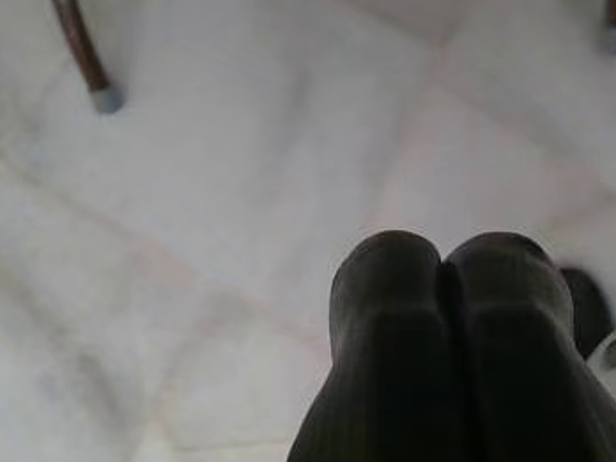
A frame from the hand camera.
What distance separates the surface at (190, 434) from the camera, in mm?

699mm

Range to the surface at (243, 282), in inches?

26.9in

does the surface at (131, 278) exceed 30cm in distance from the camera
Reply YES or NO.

YES

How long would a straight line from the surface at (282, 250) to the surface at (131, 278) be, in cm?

14.9cm

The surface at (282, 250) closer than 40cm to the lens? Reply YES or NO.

NO

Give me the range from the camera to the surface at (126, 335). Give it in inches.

28.1in

